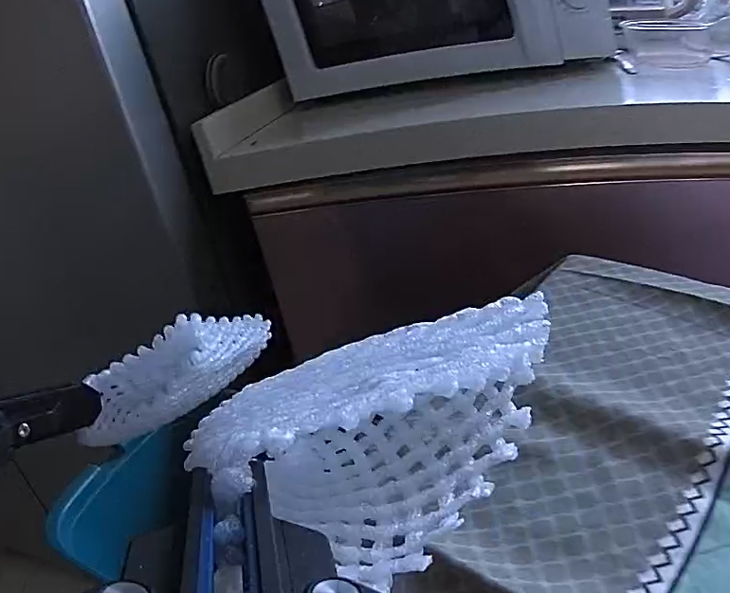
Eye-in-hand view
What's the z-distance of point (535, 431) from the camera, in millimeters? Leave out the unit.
278

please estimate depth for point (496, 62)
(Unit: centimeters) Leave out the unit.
68.2

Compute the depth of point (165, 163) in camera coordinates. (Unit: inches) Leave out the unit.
22.8

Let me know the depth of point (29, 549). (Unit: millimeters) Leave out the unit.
1092

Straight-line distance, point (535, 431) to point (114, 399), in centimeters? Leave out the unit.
19.8

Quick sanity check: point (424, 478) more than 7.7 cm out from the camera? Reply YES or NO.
YES

